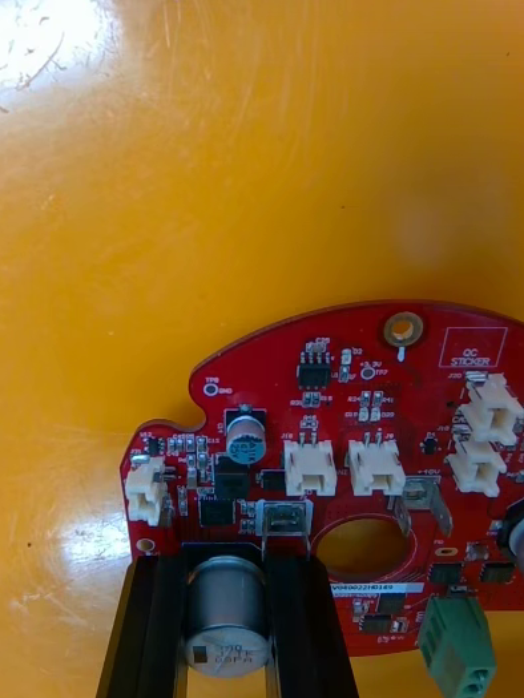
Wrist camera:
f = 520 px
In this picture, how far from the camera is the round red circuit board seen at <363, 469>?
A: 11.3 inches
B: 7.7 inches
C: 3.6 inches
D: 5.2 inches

C

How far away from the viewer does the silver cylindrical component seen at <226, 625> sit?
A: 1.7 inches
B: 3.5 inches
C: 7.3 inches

B

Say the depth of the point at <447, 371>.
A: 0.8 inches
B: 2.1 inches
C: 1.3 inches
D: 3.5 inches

D

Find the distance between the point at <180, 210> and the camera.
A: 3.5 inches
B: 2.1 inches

A

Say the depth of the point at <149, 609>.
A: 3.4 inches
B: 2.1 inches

A

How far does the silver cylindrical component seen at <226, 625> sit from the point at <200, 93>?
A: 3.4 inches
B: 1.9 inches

A

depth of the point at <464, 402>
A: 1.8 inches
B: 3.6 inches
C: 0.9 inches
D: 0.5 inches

B

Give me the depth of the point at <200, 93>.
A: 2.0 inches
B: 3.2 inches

B

